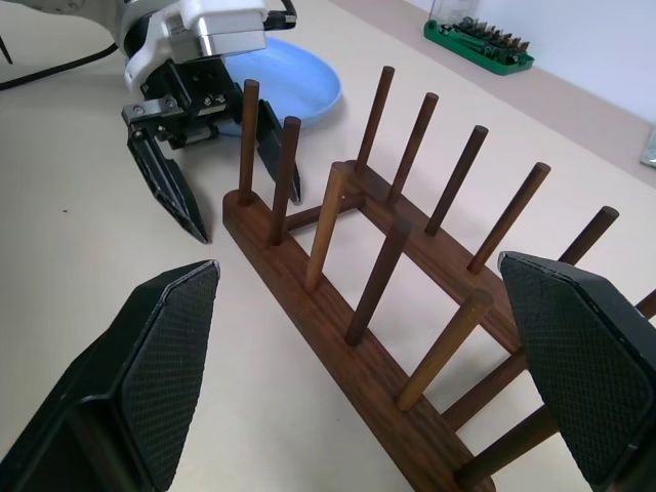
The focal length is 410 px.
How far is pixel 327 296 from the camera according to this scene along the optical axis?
214 mm

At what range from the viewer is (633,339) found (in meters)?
0.06

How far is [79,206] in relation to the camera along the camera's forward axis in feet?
0.81

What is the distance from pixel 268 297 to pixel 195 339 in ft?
0.47

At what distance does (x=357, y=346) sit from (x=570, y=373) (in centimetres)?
12.6

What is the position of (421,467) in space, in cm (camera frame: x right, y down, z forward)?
(4.0, 9.0, 16.4)

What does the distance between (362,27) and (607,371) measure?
2.090 ft

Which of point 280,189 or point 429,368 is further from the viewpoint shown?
point 280,189

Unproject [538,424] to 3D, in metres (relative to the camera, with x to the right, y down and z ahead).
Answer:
(0.065, 0.054, 0.121)

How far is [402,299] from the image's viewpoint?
0.24m

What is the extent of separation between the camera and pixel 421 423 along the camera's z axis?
6.88 inches

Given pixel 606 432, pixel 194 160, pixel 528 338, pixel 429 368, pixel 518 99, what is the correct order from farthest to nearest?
pixel 518 99 → pixel 194 160 → pixel 429 368 → pixel 528 338 → pixel 606 432

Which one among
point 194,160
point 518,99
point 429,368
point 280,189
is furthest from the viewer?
point 518,99

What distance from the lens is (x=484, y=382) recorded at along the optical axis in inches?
8.25

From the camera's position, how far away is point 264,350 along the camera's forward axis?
20.4 cm

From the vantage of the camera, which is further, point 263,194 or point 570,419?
point 263,194

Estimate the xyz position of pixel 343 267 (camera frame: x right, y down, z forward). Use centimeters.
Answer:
(1.3, 1.3, 25.4)

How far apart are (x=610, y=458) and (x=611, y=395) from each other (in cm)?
1.0

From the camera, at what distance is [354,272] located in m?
0.25

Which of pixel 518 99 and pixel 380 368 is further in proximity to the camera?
pixel 518 99

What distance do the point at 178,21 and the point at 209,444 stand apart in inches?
8.11

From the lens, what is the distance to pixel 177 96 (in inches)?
9.70
